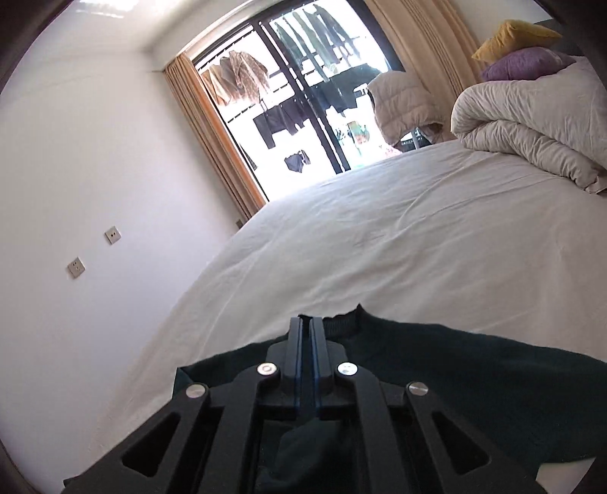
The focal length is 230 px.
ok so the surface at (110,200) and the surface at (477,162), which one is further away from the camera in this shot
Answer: The surface at (110,200) is further away.
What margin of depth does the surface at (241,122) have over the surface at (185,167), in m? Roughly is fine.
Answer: The surface at (241,122) is 1.2 meters farther back.
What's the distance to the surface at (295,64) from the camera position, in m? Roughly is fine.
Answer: 1.8 meters or so.
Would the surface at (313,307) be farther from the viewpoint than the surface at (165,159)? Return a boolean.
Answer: false
